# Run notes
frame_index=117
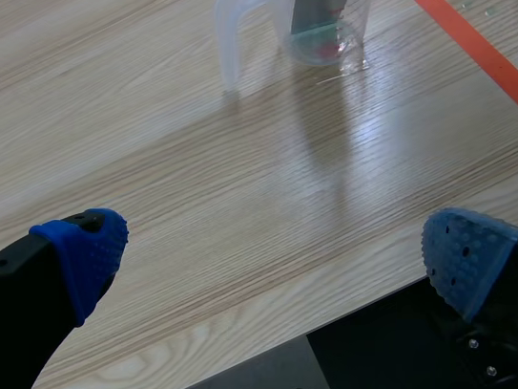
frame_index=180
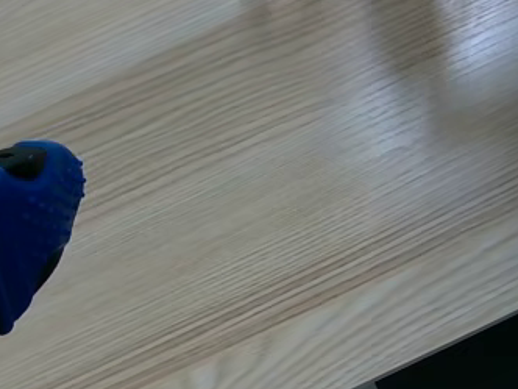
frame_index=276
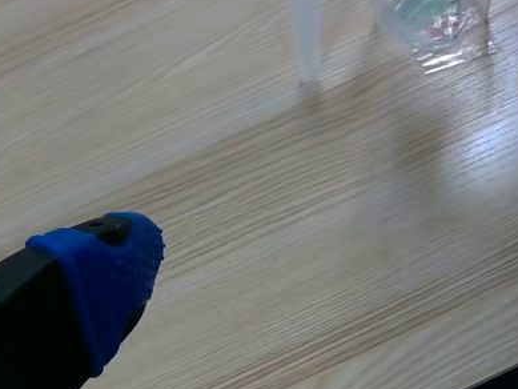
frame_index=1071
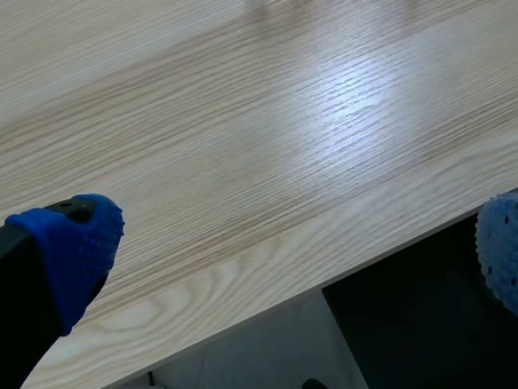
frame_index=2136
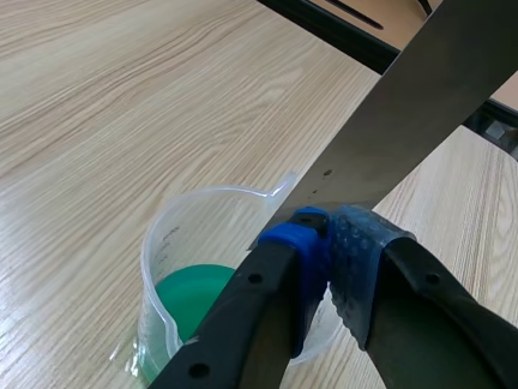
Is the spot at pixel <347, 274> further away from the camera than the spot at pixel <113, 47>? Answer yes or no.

no

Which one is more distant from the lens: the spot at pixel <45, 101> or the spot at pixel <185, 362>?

the spot at pixel <45, 101>

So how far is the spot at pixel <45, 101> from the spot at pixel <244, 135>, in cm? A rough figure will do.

15 cm

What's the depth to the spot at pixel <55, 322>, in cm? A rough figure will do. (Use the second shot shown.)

30 cm

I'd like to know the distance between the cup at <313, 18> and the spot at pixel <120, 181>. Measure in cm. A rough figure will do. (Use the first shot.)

20 cm

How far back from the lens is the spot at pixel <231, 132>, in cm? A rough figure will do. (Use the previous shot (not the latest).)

29 cm

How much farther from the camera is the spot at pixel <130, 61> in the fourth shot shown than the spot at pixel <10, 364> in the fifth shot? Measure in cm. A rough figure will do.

9 cm

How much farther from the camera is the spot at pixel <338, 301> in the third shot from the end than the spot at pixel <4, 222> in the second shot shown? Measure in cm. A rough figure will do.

19 cm

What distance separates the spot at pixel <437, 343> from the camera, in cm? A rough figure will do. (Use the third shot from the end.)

25 cm

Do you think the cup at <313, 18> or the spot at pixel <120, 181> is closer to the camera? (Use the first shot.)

the cup at <313, 18>

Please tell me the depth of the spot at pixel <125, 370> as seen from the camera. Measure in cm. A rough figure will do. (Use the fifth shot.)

25 cm

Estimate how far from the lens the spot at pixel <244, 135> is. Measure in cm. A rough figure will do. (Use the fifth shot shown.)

41 cm

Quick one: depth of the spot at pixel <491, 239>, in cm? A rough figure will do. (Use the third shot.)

26 cm

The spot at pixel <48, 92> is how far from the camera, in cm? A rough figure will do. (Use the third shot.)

42 cm

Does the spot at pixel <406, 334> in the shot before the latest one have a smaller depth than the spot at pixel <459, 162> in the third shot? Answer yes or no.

no

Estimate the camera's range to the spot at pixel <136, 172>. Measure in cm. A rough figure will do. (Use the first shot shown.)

32 cm

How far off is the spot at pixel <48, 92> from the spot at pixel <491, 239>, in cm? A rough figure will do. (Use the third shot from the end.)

33 cm

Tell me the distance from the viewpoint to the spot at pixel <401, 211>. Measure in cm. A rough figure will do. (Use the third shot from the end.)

28 cm

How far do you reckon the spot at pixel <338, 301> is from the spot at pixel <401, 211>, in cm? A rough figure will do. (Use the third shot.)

6 cm

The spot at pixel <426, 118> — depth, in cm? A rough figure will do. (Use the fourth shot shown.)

27 cm

